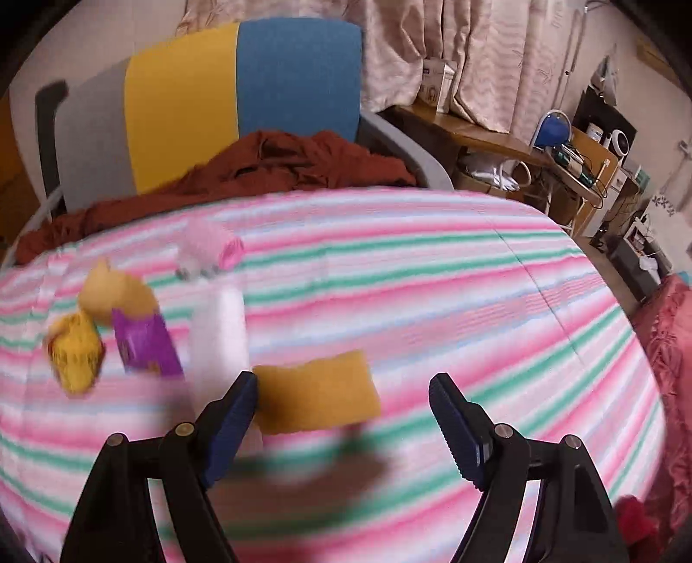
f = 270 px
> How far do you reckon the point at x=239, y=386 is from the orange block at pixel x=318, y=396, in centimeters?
4.0
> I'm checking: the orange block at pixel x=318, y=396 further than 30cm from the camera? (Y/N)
N.
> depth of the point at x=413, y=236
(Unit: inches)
11.2
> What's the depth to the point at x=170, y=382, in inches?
6.4
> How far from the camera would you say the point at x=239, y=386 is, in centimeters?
9.8
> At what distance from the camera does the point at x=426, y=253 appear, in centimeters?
27.0
